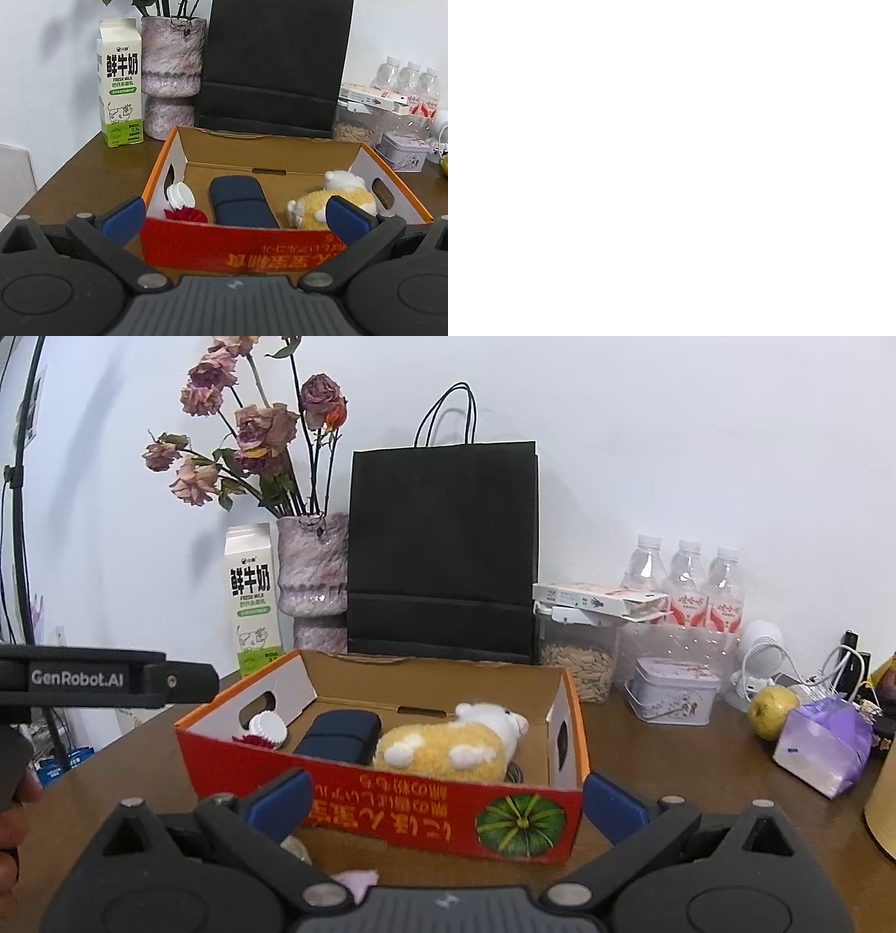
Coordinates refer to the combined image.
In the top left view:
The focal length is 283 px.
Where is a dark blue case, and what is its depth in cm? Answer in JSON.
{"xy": [241, 202], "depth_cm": 34.3}
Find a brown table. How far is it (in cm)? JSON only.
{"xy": [78, 179], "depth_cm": 38.5}
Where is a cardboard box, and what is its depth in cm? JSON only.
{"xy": [237, 247], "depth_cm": 25.0}
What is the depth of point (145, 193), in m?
0.268
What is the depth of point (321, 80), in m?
0.491
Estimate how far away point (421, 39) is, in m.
0.553
